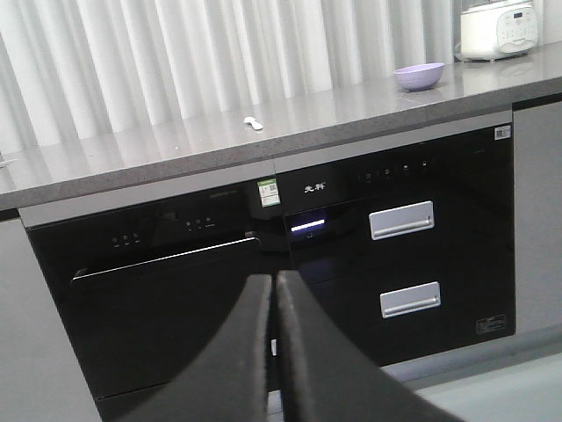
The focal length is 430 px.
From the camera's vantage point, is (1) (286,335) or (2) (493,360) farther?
(2) (493,360)

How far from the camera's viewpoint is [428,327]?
4.110 ft

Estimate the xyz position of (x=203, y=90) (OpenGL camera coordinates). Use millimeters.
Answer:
(-252, 389, -1638)

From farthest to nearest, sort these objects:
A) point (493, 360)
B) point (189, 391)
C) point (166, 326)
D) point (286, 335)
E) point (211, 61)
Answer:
point (211, 61), point (493, 360), point (166, 326), point (286, 335), point (189, 391)

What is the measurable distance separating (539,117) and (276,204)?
0.681 meters

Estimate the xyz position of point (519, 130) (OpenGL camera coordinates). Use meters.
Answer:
(0.615, 0.157, -1.087)

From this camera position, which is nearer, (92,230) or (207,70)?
(92,230)

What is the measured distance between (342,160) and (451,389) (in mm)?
781

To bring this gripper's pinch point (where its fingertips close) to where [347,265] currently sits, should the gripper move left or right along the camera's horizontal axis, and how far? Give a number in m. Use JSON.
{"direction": "right", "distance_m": 0.203}

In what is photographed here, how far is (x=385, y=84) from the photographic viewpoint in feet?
4.750

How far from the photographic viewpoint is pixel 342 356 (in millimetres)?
77

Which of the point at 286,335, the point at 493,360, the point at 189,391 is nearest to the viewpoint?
the point at 189,391

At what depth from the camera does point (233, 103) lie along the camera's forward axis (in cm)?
164.7

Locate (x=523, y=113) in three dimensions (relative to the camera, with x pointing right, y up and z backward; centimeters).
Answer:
(61.8, 19.6, -107.3)

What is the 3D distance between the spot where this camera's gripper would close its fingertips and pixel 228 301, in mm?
1052

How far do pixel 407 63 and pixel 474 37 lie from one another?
0.248 m

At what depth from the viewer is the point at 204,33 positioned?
154.2cm

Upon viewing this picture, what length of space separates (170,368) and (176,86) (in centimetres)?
94.9

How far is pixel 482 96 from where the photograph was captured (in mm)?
1034

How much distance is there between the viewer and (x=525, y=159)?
1114mm

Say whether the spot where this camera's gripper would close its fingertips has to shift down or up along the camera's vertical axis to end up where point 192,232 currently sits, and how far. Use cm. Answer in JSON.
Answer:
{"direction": "down", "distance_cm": 6.5}

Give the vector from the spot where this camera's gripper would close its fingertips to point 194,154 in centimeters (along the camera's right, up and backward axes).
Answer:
(-17.7, 12.2, -89.3)

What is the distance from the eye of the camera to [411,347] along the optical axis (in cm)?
127.1

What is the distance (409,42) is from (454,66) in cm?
19.1

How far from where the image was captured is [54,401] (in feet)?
3.835

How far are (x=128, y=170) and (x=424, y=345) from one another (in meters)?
0.955

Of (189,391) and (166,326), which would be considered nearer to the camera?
(189,391)
